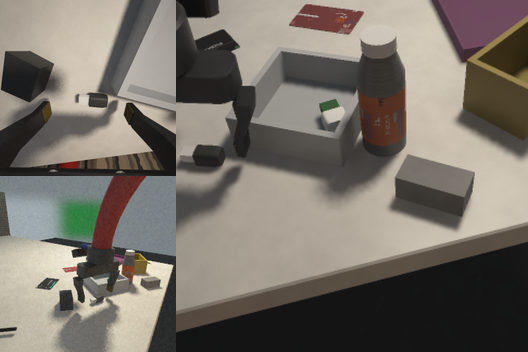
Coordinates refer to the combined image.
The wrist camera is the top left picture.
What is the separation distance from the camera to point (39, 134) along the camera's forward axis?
0.179 meters

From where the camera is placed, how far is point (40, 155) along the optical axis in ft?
0.687

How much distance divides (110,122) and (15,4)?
20.6 centimetres

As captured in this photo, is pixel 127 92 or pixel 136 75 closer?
pixel 127 92

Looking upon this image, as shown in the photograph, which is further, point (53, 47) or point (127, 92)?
point (53, 47)

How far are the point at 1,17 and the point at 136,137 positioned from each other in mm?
273

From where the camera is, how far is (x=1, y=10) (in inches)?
3.85

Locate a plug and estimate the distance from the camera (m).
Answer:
(94,100), 0.118 m

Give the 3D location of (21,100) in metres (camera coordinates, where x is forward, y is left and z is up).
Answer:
(0.146, 0.113, -0.021)

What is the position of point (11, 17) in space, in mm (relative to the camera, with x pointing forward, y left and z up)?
(100, 89, 82)

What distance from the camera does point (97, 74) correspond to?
0.397 feet

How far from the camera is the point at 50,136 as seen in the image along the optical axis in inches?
7.08

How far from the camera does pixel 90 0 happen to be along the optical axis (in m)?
0.090

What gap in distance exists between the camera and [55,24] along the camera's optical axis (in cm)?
10.0

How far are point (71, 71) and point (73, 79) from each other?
0.040 ft

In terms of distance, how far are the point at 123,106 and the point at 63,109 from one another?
0.102 m

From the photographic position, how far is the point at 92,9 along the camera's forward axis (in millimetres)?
93

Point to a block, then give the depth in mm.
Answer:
(25,74), 90 mm

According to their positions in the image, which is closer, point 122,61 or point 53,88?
point 122,61
